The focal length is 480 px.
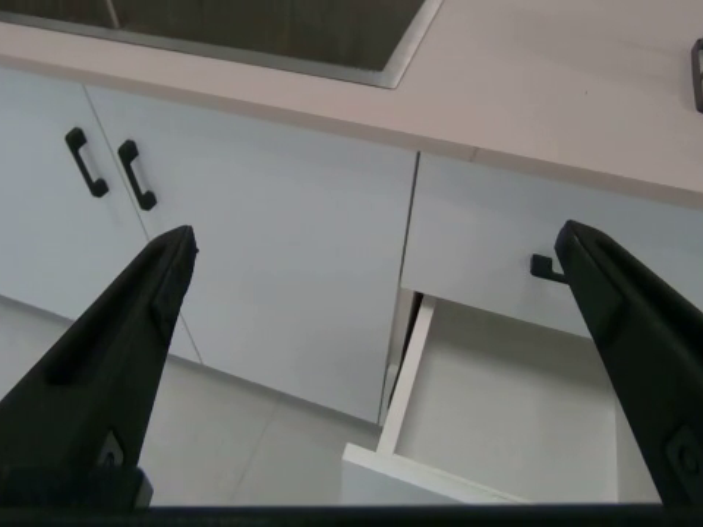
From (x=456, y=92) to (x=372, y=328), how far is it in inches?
13.56

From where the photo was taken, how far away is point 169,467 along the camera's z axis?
3.013 feet

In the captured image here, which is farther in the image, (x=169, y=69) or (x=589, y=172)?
(x=169, y=69)

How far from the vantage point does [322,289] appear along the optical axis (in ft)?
2.158

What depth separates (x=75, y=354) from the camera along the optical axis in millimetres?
83

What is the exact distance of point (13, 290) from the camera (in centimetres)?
99.5

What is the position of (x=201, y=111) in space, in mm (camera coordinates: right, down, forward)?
(-159, -160, 500)

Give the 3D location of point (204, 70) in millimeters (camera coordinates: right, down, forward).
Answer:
(-155, -201, 495)

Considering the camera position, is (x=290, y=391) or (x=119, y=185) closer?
(x=119, y=185)

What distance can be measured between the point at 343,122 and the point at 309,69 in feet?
0.329

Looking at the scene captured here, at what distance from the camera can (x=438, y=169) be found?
1.509 feet

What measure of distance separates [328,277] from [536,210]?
11.06 inches

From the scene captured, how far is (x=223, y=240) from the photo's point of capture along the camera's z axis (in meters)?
0.648

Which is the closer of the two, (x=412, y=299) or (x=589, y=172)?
(x=589, y=172)

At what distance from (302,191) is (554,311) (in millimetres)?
323

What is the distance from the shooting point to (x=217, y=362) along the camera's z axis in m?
0.925

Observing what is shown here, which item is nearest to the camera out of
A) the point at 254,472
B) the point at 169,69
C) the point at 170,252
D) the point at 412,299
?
the point at 170,252

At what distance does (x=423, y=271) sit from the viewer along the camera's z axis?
0.573 m

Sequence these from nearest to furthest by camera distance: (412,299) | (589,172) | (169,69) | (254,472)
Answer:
(589,172), (169,69), (412,299), (254,472)

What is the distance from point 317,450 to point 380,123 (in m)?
0.714

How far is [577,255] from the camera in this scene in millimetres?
120

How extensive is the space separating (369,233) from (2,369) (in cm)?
97.4

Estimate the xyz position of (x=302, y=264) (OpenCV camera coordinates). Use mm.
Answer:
(-67, 1, 632)
